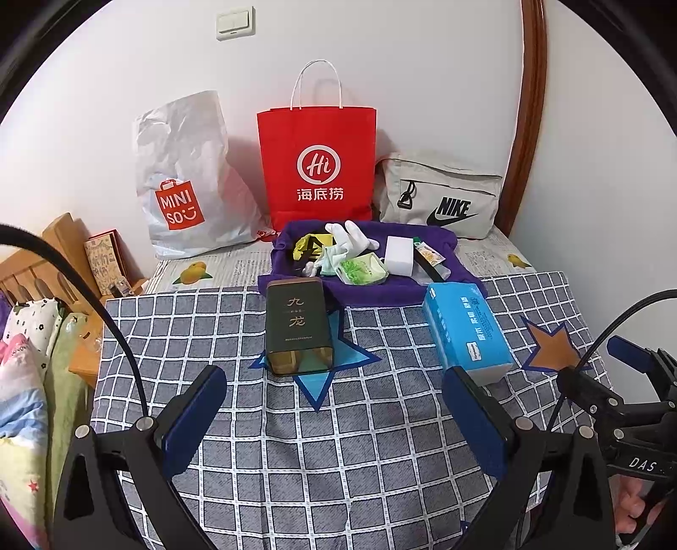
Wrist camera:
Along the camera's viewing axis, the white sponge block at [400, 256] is 44.0 cm out.
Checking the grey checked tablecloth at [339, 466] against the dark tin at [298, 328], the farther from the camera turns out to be the dark tin.
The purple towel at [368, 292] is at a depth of 39.3 cm.
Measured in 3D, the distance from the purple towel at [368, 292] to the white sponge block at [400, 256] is 10.0 cm.
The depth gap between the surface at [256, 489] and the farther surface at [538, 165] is 31.7 cm.
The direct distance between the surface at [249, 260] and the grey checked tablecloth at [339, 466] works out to 40.3 cm.
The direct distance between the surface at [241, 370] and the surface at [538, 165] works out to 91.4 cm.
